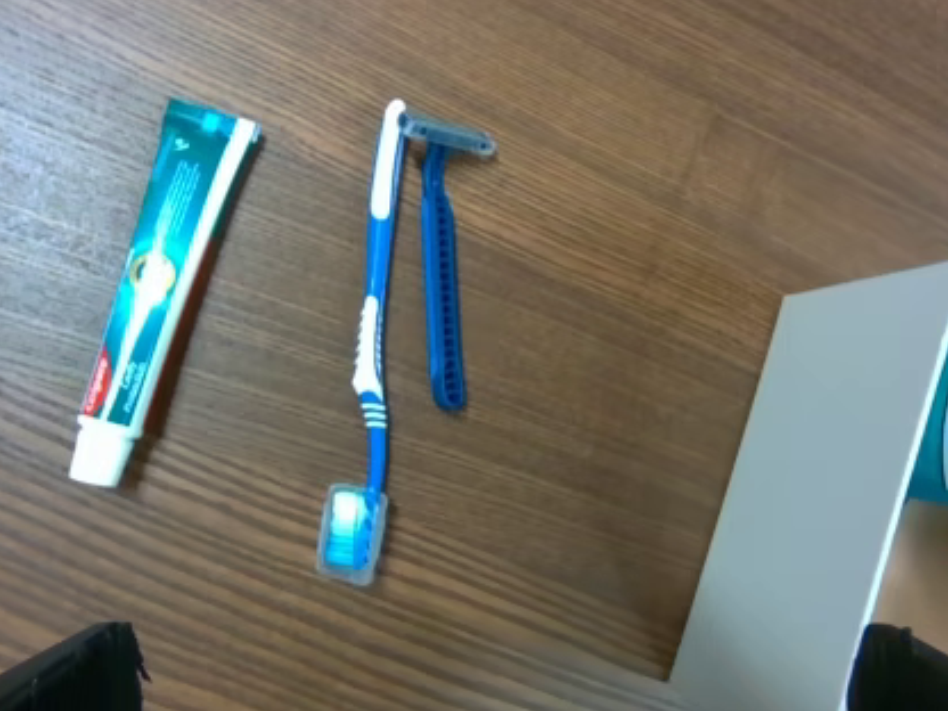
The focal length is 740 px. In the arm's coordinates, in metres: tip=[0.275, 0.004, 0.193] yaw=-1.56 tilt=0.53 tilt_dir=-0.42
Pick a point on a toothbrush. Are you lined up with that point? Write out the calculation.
Toothbrush: pixel (354, 518)
Where the gripper would land: (376, 496)
Error right in the image: about -0.008 m
Error up in the image: about -0.008 m
Image right, in the arm's axes = (cos(yaw), sin(yaw)) = (cos(-1.56), sin(-1.56)) = (0.011, -1.000)
Image up, in the arm's axes = (-sin(yaw), cos(yaw)) = (1.000, 0.011)
Move = error right * image right + error up * image up = -0.008 * (0.011, -1.000) + (-0.008) * (1.000, 0.011) = (-0.008, 0.008) m
New position = tip + move = (0.275, 0.004) + (-0.008, 0.008) = (0.267, 0.012) m
Distance to move = sqrt((-0.008)^2 + 0.008^2) = 0.011 m
Lined up (within 0.02 m)? 0.011 < 0.02, so yes
